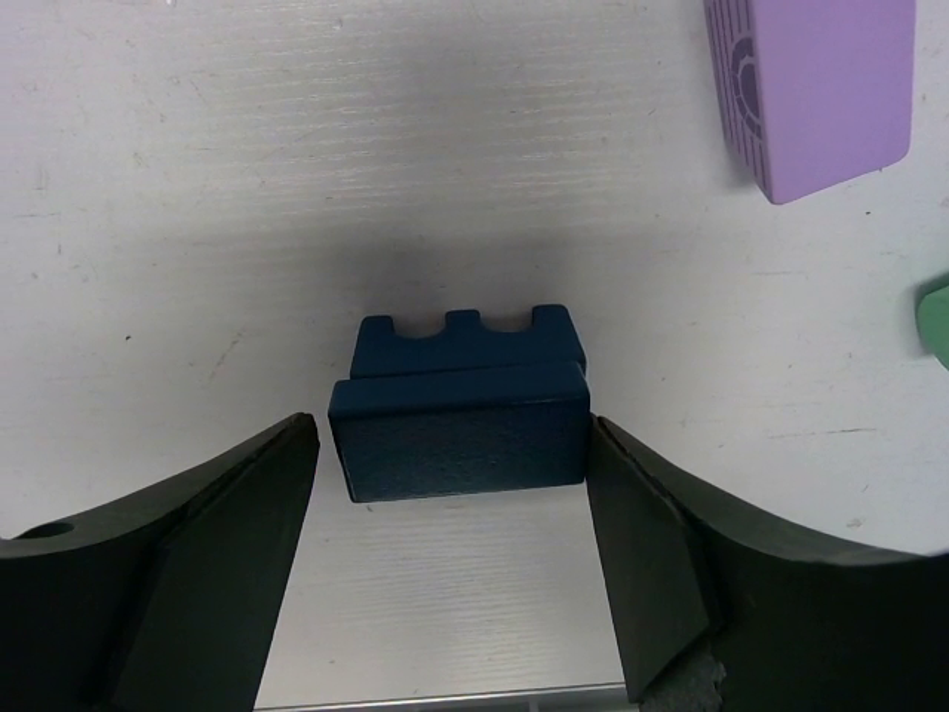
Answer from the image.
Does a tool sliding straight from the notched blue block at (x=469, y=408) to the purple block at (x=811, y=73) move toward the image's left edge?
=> no
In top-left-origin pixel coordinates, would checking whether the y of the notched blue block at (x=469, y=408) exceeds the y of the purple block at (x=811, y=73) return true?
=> yes
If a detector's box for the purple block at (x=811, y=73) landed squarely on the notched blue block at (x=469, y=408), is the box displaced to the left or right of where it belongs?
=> left
